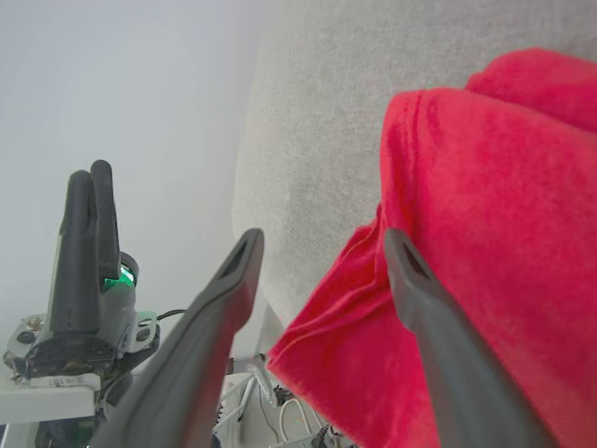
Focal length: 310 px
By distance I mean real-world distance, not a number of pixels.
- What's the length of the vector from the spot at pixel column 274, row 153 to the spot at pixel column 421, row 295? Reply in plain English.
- My estimate is 26.0cm.
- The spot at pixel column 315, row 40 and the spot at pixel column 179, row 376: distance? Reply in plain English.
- I'd say 27.8cm.
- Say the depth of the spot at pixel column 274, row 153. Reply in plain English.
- It's about 31.2cm away.
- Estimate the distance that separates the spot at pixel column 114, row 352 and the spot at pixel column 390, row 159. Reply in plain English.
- Approximately 19.2cm.
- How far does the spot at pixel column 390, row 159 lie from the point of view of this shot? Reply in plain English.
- Estimated at 13.4cm.
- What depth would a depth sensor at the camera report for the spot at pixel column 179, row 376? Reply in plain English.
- It's roughly 6.4cm from the lens.
